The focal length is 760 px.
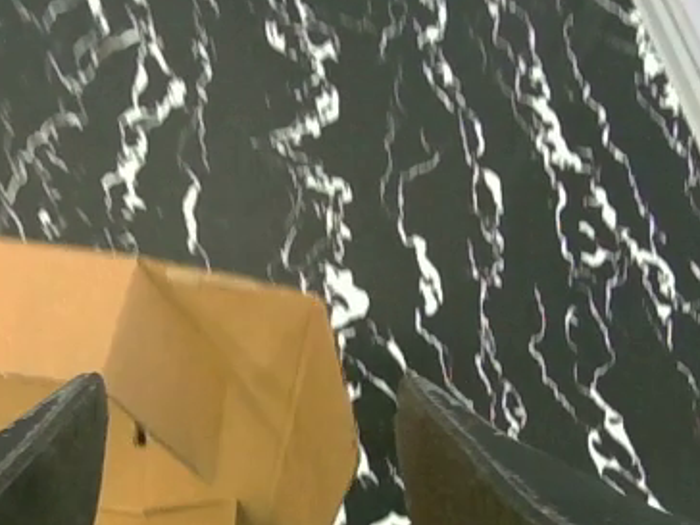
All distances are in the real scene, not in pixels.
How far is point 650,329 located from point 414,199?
0.162 meters

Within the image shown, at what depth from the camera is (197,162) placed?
49.5 cm

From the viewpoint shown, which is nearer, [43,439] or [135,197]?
[43,439]

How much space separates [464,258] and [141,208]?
20.6 cm

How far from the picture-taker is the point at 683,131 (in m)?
0.554

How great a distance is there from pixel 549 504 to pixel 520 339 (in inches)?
14.96

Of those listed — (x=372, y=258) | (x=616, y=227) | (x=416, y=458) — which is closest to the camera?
(x=416, y=458)

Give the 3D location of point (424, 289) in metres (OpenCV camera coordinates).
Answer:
(0.044, 0.017, 0.467)

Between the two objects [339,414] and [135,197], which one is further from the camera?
[135,197]

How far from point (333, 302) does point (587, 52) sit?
0.286m

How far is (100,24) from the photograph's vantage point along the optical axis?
21.56 inches

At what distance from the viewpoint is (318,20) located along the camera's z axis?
0.572 m

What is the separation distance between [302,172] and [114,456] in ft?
0.758

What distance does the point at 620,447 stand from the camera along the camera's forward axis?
431mm

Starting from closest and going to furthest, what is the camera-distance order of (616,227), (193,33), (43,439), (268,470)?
(43,439), (268,470), (616,227), (193,33)

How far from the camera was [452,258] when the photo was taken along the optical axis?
1.574ft

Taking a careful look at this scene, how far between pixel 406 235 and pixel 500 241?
0.059 m

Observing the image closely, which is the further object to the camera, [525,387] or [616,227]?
[616,227]

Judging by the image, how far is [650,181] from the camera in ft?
1.733

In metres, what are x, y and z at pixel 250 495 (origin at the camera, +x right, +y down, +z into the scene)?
(-0.048, 0.112, 0.355)

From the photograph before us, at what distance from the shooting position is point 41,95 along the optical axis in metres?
0.509

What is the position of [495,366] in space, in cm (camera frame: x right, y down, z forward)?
(8.3, 6.0, 44.6)

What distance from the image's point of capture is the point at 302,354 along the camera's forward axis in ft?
0.917
